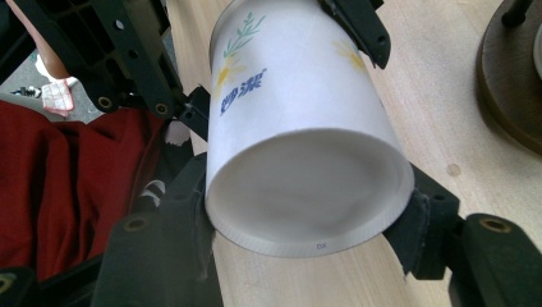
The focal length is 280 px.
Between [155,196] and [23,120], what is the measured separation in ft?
0.589

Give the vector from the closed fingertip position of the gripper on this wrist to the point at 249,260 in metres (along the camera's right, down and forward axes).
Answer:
(-0.022, 0.060, 0.061)

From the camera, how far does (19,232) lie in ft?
0.839

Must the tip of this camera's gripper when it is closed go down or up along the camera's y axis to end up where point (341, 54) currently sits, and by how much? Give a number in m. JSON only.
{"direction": "up", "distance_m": 0.032}

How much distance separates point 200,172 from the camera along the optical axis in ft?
0.264

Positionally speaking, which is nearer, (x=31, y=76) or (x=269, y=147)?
(x=269, y=147)

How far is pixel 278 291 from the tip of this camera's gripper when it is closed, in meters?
0.090

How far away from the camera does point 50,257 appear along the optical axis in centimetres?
24.7

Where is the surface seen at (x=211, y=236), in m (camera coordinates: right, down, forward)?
(-0.017, 0.024, 0.079)

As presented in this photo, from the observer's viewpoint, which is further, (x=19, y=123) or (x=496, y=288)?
(x=19, y=123)

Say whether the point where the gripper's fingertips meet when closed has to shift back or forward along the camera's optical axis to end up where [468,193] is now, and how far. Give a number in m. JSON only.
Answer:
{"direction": "forward", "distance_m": 0.020}

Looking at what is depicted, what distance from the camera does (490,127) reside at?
0.134 m

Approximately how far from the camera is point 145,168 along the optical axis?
274 millimetres

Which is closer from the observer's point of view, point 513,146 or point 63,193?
point 513,146

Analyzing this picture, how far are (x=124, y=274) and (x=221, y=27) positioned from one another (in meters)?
0.077

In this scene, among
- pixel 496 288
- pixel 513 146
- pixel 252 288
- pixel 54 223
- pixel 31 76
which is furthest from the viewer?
pixel 31 76

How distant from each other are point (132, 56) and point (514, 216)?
17.3 cm

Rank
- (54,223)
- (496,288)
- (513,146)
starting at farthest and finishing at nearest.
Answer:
(54,223), (513,146), (496,288)

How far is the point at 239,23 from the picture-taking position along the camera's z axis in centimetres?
8.5

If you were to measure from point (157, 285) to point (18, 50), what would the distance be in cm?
45.1

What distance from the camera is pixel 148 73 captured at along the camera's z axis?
101mm

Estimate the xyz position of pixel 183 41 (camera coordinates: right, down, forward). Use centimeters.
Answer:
(-7.5, -9.6, 23.8)

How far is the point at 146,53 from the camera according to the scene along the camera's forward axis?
0.316ft

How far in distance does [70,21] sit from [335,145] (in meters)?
0.095

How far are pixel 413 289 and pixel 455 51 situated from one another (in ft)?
0.409

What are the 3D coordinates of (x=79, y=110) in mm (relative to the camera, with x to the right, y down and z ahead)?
(-1027, -229, 1486)

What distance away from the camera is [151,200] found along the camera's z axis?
26.7 centimetres
